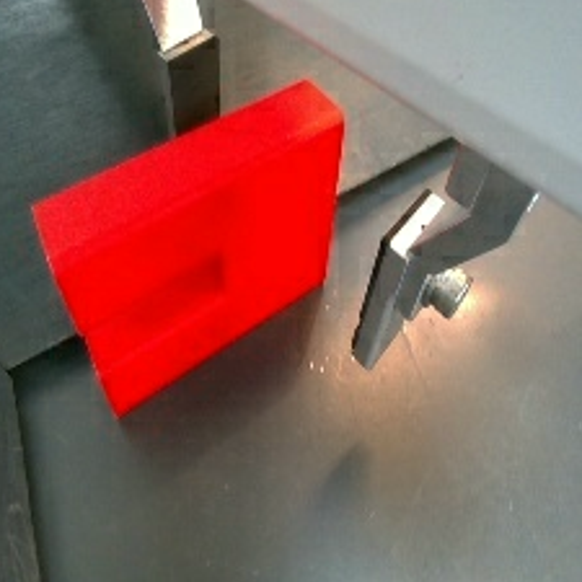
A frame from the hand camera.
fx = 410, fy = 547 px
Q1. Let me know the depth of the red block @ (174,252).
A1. 12.8cm

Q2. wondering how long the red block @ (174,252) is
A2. 9.8cm

